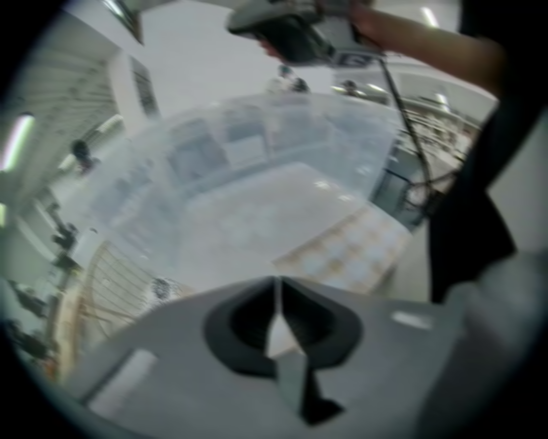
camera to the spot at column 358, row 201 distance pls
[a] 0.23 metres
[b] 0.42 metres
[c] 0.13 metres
[b]
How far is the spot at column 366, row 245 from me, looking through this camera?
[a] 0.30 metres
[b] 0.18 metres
[a]
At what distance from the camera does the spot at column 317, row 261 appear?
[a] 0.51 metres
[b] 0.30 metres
[b]
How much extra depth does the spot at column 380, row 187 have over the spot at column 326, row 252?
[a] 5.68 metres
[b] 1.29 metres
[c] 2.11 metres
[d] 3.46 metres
[b]
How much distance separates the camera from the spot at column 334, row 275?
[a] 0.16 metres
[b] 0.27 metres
[b]
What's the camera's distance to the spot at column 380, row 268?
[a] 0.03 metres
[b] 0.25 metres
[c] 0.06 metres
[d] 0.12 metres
[b]
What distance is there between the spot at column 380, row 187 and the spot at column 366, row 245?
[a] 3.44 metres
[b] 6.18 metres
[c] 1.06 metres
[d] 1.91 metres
[d]
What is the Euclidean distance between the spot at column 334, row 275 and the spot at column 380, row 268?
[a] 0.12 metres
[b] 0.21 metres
[a]
